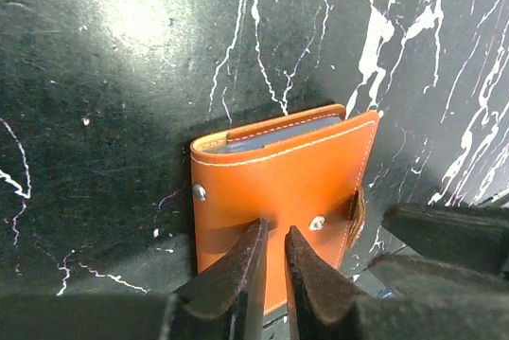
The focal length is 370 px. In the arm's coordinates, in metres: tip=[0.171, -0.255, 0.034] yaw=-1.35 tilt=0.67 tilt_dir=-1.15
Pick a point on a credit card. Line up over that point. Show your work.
Credit card: pixel (284, 134)
Where the gripper would land: (271, 226)
Offset right in the picture: about 0.014 m
Offset up in the picture: about 0.034 m
Picture right, in the arm's axes = (cos(yaw), sin(yaw)) = (cos(-1.35), sin(-1.35)) = (0.219, -0.976)
Picture up, in the arm's axes = (-sin(yaw), cos(yaw)) = (0.976, 0.219)
Move = offset right * picture right + offset up * picture up = 0.014 * (0.219, -0.976) + 0.034 * (0.976, 0.219) = (0.036, -0.006) m
Target = tip + move = (0.171, -0.255) + (0.036, -0.006) = (0.207, -0.261) m
Length of the move = sqrt(0.036^2 + (-0.006)^2) = 0.036 m
Lined up before the move (within 0.02 m)? 0.036 >= 0.02, so no
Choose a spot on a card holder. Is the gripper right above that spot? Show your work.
Card holder: pixel (286, 189)
Where the gripper would land: (271, 226)
Offset right in the picture: about 0.007 m
Offset up in the picture: about 0.017 m
Picture right, in the arm's axes = (cos(yaw), sin(yaw)) = (cos(-1.35), sin(-1.35)) = (0.219, -0.976)
Picture up, in the arm's axes = (-sin(yaw), cos(yaw)) = (0.976, 0.219)
Move = offset right * picture right + offset up * picture up = 0.007 * (0.219, -0.976) + 0.017 * (0.976, 0.219) = (0.018, -0.003) m
Target = tip + move = (0.171, -0.255) + (0.018, -0.003) = (0.189, -0.258) m
Length of the move = sqrt(0.018^2 + (-0.003)^2) = 0.018 m
Lined up (within 0.02 m)? 0.018 < 0.02, so yes
